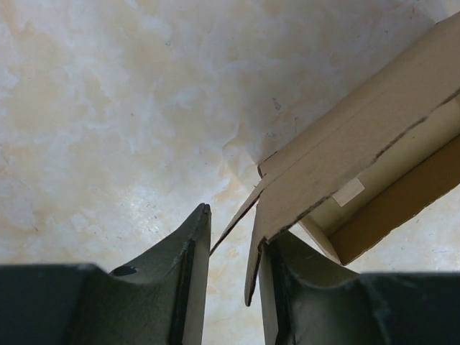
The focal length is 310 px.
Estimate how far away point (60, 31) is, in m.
0.237
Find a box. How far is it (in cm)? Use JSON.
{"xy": [383, 179], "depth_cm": 26.8}
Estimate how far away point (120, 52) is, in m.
0.242
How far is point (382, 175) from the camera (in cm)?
26.7
